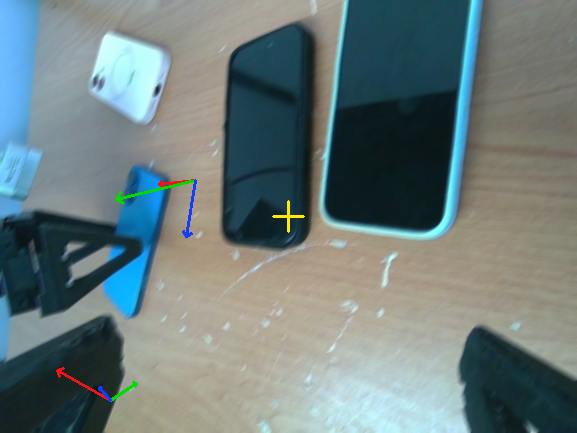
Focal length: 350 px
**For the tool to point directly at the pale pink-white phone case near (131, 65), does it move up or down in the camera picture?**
Up from the camera's view.

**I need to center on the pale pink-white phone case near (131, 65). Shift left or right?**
Pretty sure it's left.

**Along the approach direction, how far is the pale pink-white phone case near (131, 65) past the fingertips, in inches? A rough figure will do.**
About 13 in, forward only.

